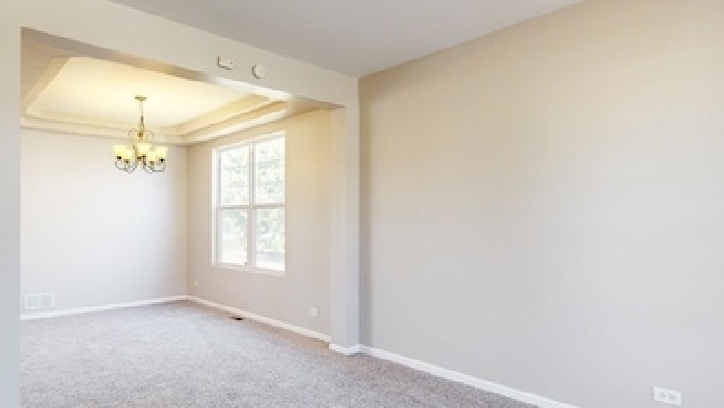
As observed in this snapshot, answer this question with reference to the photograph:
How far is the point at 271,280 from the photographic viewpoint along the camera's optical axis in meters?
5.62

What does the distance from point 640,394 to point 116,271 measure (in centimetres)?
616

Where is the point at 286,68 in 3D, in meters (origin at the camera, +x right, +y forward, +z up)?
(-0.70, 3.93, 1.18)

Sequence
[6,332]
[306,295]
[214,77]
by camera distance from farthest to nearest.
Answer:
[306,295] > [214,77] > [6,332]

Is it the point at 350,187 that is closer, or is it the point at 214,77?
the point at 214,77

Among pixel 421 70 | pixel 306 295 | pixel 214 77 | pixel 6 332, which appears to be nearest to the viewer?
pixel 6 332

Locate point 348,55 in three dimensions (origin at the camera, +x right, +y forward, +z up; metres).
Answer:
(-0.16, 4.00, 1.28)

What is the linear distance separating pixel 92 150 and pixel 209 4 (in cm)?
422

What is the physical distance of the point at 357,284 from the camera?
453 cm

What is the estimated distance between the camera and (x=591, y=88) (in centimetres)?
325

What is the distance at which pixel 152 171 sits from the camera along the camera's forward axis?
6.31m

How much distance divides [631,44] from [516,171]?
1.01 meters

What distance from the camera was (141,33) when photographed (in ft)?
9.52

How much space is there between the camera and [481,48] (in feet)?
12.4

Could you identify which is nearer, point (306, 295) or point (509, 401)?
point (509, 401)

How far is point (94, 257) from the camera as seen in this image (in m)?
5.91

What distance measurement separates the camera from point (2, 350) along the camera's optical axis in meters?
2.16

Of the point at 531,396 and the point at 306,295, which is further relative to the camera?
the point at 306,295

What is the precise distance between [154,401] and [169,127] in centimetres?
450

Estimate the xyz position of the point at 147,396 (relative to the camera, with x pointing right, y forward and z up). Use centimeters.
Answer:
(-161, 312, -143)

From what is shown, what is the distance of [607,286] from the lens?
314 cm

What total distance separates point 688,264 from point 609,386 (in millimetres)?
895

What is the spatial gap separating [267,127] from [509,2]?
333cm
